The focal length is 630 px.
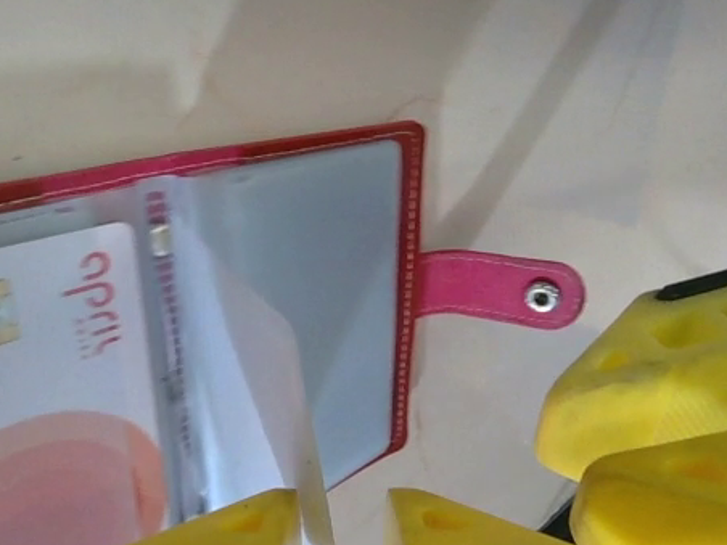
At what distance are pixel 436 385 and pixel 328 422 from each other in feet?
0.212

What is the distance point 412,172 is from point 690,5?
7.91 inches

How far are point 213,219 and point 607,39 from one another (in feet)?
0.597

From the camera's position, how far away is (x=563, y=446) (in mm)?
108

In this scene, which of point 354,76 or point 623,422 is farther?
point 354,76

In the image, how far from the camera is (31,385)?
10.5 cm

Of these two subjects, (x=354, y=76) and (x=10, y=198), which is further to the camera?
(x=354, y=76)

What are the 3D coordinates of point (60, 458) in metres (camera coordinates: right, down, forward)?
(-0.056, 0.034, 0.112)

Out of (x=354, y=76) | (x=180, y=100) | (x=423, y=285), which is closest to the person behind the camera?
(x=180, y=100)

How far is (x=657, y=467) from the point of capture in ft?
0.289

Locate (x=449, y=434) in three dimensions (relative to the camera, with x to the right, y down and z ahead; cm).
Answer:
(3.2, 6.1, 23.6)

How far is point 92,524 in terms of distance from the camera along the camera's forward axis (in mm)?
121

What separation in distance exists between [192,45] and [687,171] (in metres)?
0.306

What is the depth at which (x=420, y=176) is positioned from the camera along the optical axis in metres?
0.169

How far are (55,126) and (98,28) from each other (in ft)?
0.059

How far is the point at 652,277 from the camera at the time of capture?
13.96 inches

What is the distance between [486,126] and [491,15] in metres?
0.032

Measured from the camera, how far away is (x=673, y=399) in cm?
10.5

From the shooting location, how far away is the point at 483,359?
0.238 meters

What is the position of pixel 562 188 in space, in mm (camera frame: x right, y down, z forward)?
(75, -32, 245)

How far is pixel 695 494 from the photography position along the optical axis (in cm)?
8.3

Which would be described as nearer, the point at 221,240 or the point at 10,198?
the point at 10,198

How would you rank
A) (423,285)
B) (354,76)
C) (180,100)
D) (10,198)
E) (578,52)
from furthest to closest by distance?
(578,52) → (423,285) → (354,76) → (180,100) → (10,198)
